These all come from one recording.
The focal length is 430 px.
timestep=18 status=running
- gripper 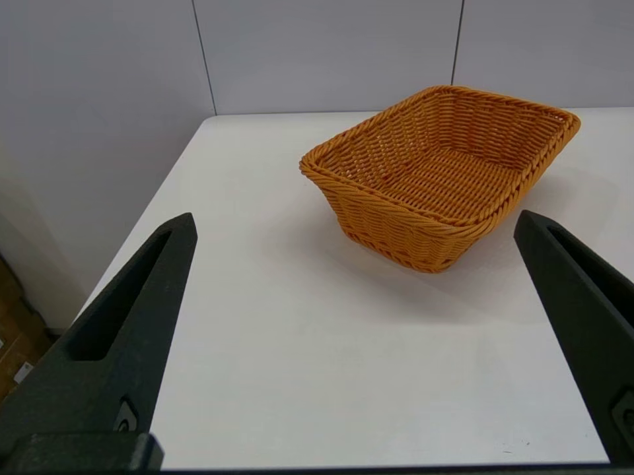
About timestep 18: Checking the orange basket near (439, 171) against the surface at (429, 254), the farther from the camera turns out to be the orange basket near (439, 171).
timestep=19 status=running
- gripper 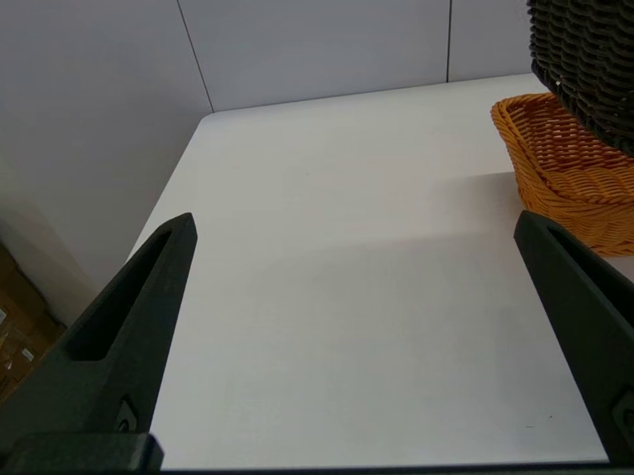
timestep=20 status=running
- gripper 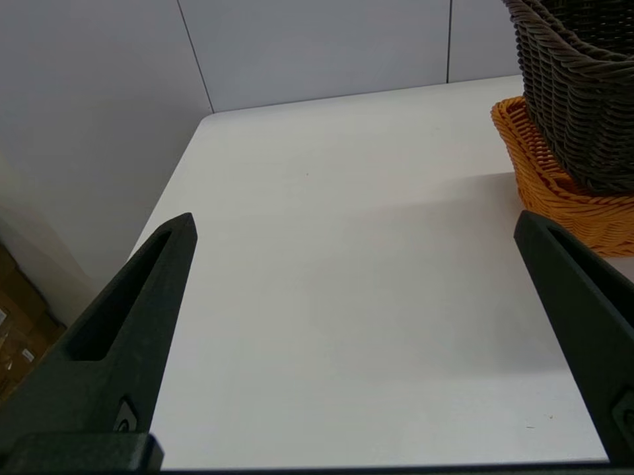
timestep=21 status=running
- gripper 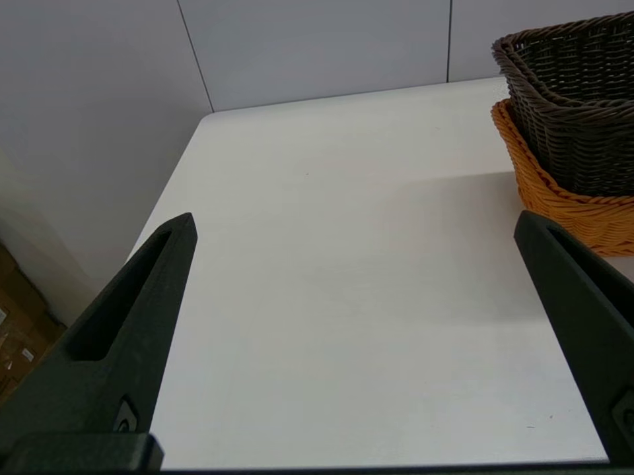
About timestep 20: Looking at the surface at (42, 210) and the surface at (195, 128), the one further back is the surface at (42, 210).
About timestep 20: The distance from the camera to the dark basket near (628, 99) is 257 millimeters.
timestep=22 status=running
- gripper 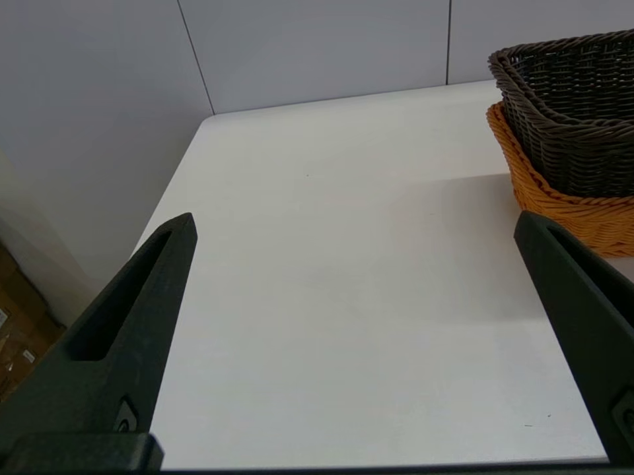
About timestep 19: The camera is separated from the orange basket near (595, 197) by 296 millimeters.
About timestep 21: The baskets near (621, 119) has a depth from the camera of 274 millimeters.
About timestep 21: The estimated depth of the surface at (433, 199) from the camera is 472 millimeters.
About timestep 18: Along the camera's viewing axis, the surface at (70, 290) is 1150 millimeters out.
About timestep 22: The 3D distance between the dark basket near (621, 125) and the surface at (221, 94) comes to 607 millimeters.
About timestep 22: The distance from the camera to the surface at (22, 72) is 719 millimeters.
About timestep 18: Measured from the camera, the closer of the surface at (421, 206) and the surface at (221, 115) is the surface at (421, 206).
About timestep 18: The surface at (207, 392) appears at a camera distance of 326 millimeters.
